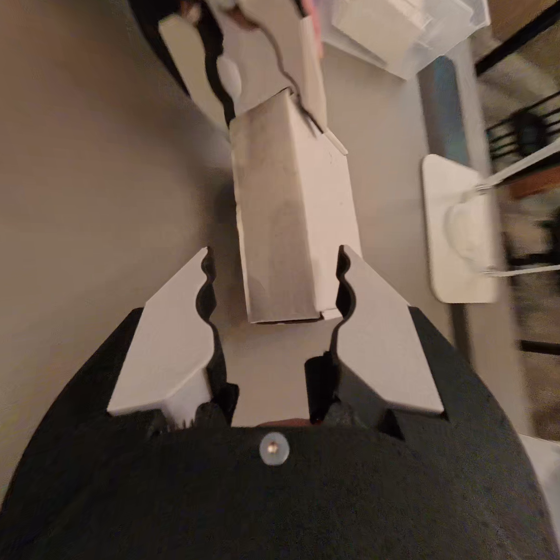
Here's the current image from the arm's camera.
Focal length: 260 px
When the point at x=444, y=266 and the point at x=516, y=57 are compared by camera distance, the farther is the point at x=516, y=57.
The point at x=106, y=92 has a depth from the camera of 8 in.
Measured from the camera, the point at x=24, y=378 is 6 in away.
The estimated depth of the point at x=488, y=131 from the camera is 79 in.
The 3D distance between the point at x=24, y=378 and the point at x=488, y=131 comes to 113 in.
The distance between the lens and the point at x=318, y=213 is 7 in.
